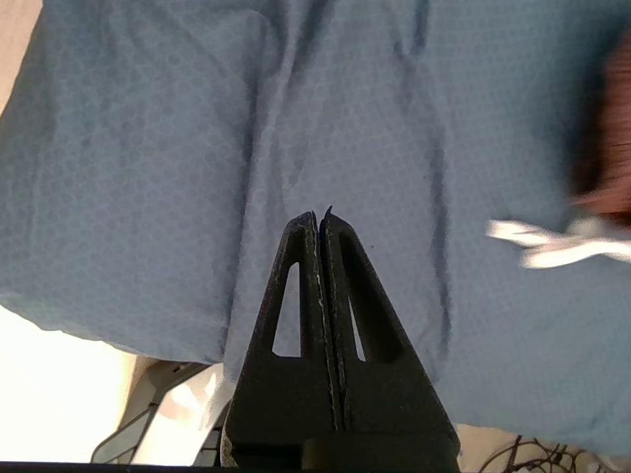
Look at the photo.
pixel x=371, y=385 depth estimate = 8 centimeters
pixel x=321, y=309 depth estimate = 9 centimeters
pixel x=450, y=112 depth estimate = 29 centimeters
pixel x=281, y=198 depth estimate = 24 centimeters
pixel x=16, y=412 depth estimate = 73 centimeters
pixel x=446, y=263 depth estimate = 31 centimeters
